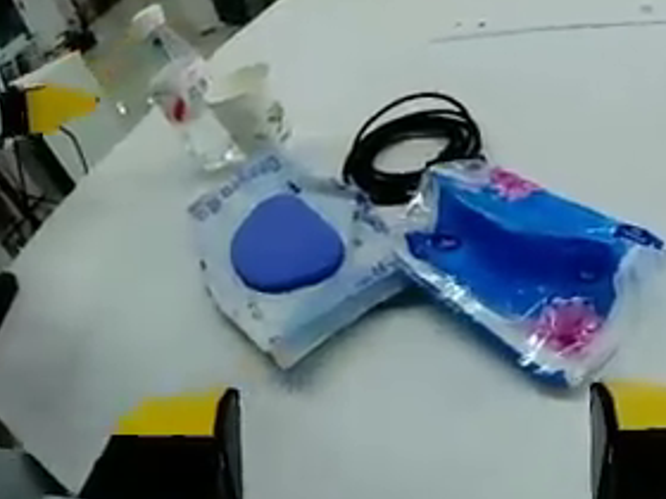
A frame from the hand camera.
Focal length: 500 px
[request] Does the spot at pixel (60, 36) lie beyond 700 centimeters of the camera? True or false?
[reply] False.
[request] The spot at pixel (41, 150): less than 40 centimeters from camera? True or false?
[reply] False.
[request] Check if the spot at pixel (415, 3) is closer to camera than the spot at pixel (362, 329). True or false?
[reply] False.
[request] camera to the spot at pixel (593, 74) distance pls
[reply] 37.6 centimeters.
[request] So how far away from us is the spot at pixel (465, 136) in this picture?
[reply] 36.5 centimeters.
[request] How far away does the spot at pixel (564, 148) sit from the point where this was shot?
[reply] 32.8 centimeters.
